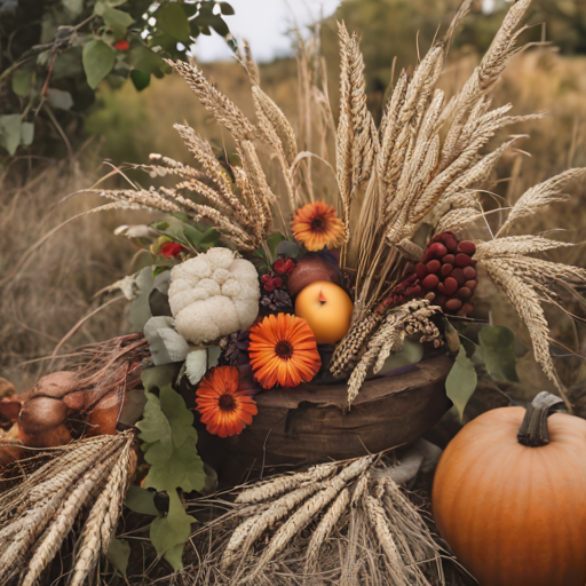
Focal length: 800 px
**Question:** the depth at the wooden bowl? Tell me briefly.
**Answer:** The camera sees the wooden bowl at a depth of 785 mm.

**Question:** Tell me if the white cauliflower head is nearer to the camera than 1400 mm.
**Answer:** yes

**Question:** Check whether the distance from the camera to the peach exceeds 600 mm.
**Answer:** yes

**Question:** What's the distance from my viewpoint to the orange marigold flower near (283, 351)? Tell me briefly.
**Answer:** In camera coordinates, the orange marigold flower near (283, 351) has a depth of 792 mm.

